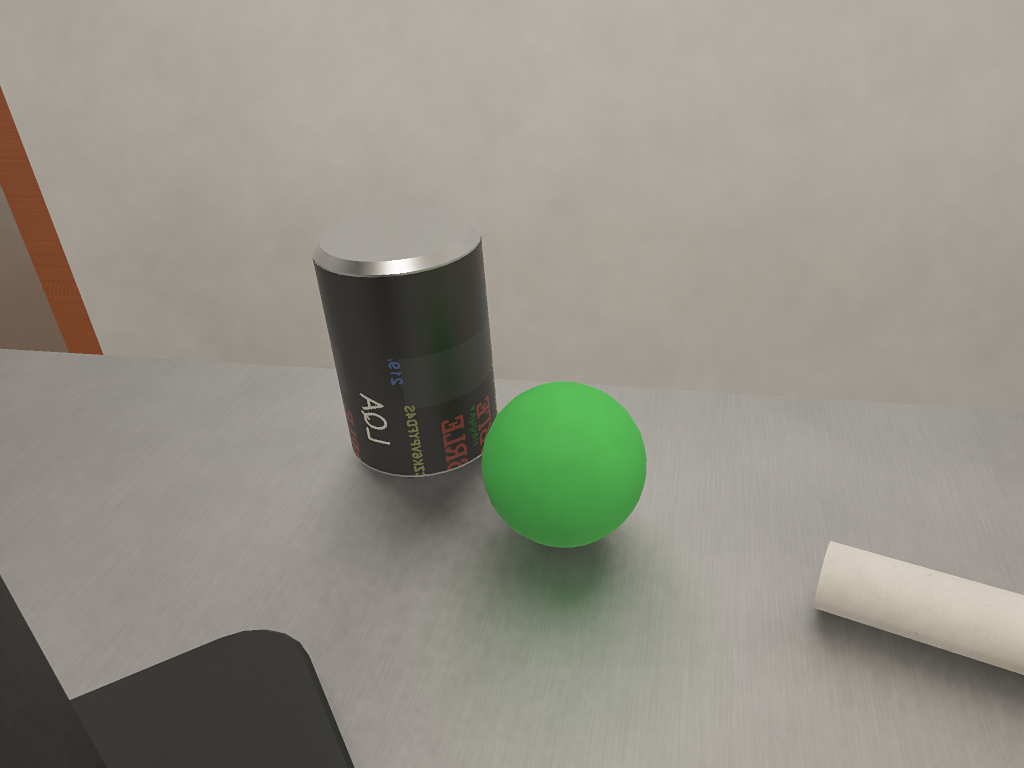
<question>What depth does the camera see the can at pixel <409, 337> at?
A) 332 millimetres
B) 539 millimetres
C) 205 millimetres
D) 875 millimetres</question>
<answer>A</answer>
<question>What's the camera's distance to the spot at pixel <249, 432>?
A) 419 millimetres
B) 256 millimetres</question>
<answer>A</answer>
<question>Quick one: depth of the ball at pixel <564, 464>?
A) 442 millimetres
B) 674 millimetres
C) 290 millimetres
D) 1027 millimetres</question>
<answer>C</answer>
<question>How far back from the lens is the spot at pixel <854, 555>?
A) 444 millimetres
B) 280 millimetres</question>
<answer>B</answer>
<question>closer to camera: the spot at pixel <295, 711> or the spot at pixel <223, 116>?
A) the spot at pixel <295, 711>
B) the spot at pixel <223, 116></question>
<answer>A</answer>
<question>Give me the depth of the spot at pixel <544, 480>.
A) 1955 millimetres
B) 549 millimetres
C) 1036 millimetres
D) 291 millimetres</question>
<answer>D</answer>
<question>Could you estimate how far the spot at pixel <333, 123> is from the camera?
A) 345 millimetres
B) 557 millimetres</question>
<answer>B</answer>
